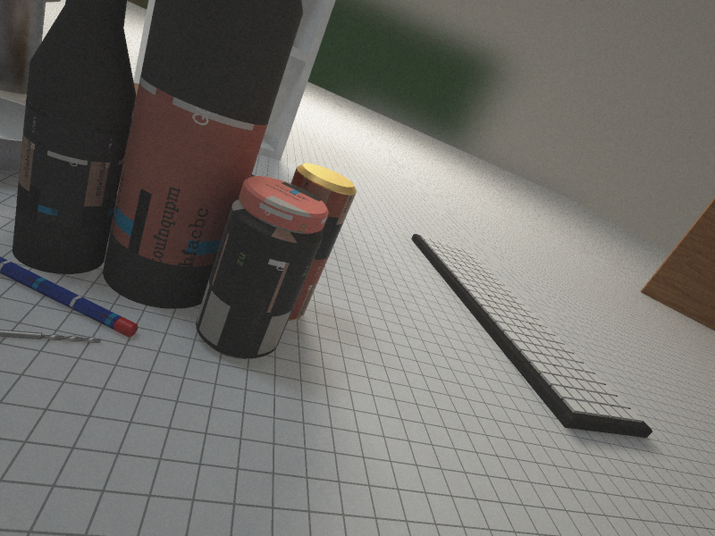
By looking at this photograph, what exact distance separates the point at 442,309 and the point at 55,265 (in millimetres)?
416

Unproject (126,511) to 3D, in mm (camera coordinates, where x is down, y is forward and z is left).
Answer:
(112, 191, 106)

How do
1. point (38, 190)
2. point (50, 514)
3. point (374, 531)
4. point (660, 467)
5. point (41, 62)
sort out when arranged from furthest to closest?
point (660, 467) > point (38, 190) > point (41, 62) > point (374, 531) > point (50, 514)

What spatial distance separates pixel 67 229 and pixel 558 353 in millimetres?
536

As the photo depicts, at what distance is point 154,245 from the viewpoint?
0.980 ft

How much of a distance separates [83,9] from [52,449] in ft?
0.817

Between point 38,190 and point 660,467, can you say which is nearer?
point 38,190

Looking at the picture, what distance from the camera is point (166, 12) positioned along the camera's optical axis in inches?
9.70

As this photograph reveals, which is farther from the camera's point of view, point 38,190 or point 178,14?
point 38,190

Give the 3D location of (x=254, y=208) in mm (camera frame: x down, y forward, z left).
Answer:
(-37, 262, 65)

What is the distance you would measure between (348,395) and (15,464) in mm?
200

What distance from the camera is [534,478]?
0.328 m

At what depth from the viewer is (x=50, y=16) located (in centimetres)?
132.5

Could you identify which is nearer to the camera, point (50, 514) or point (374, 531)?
point (50, 514)

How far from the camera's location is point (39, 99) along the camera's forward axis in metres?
0.259

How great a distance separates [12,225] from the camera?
0.338 m

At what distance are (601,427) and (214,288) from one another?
1.320 feet

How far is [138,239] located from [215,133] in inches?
3.82

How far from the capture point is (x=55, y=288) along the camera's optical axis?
0.282 m

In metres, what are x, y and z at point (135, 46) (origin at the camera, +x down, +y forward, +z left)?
(-0.813, 1.523, 0.813)

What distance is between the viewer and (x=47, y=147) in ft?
0.884

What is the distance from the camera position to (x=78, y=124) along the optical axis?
26.7cm

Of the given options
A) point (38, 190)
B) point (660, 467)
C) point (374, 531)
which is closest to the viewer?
point (374, 531)
